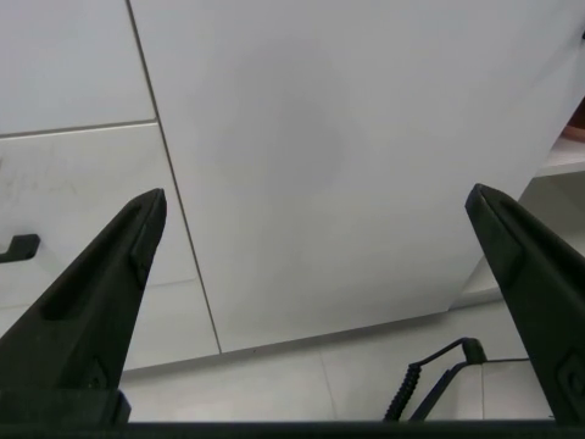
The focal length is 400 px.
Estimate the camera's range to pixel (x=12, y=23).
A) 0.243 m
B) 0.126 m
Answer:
A) 0.243 m
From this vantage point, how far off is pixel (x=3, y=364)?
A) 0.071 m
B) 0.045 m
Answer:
A) 0.071 m
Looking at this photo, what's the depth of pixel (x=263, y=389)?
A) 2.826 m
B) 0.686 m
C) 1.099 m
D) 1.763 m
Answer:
B) 0.686 m
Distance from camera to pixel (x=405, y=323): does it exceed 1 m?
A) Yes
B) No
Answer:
B) No
